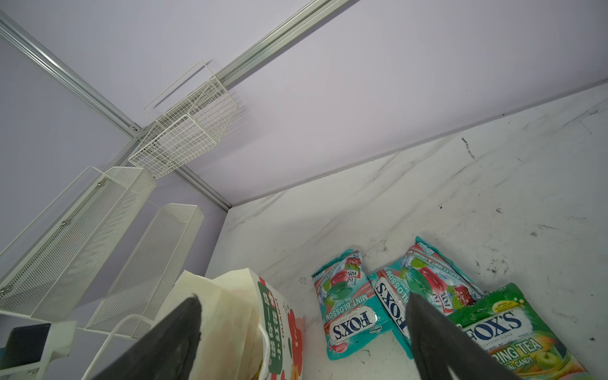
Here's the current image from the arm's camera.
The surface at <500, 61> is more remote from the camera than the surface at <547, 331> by 6.6 in.
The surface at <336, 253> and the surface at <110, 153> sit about 27.6 in from each other.
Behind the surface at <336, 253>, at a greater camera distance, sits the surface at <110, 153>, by 4.2 in.
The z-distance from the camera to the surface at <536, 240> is 13.5 in.
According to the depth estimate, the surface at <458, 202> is 17.3 in from the camera.
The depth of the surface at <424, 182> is 19.9 in.
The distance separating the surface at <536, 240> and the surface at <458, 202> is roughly 4.8 in.
